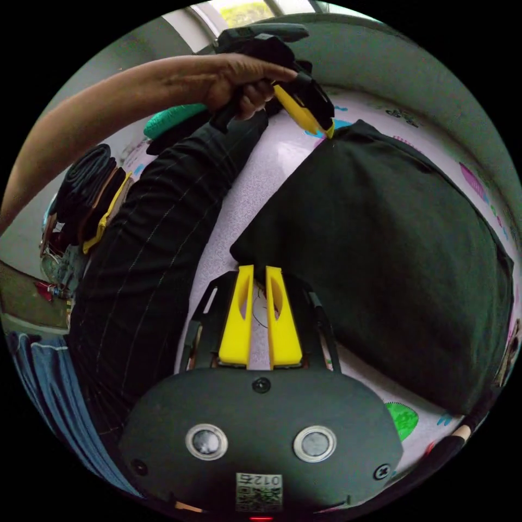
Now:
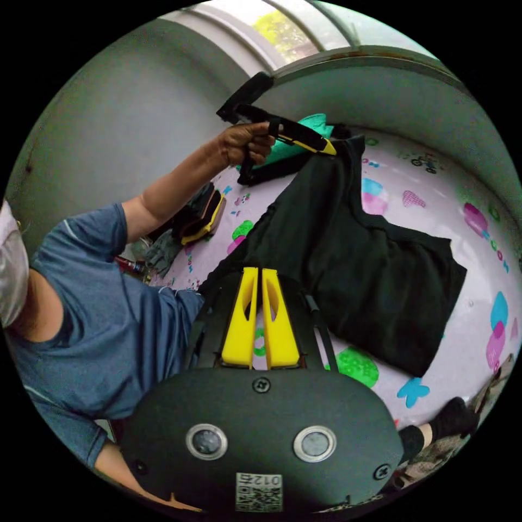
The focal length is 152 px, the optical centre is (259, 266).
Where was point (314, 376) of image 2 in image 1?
on the gripper
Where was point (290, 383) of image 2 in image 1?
on the gripper
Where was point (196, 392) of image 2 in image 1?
on the gripper
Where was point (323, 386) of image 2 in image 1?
on the gripper
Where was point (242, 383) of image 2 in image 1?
on the gripper
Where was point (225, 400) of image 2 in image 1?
on the gripper
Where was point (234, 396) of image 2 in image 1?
on the gripper
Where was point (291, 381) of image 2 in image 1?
on the gripper
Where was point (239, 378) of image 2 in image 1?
on the gripper
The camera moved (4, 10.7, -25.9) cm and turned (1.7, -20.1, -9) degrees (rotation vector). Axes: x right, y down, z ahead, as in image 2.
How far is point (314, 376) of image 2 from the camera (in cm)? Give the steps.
Match in image 1: it moves with the camera, so can't triangulate
Depth ≈ 4.6 cm
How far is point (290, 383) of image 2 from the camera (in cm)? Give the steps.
Match in image 1: it moves with the camera, so can't triangulate
Depth ≈ 4.4 cm
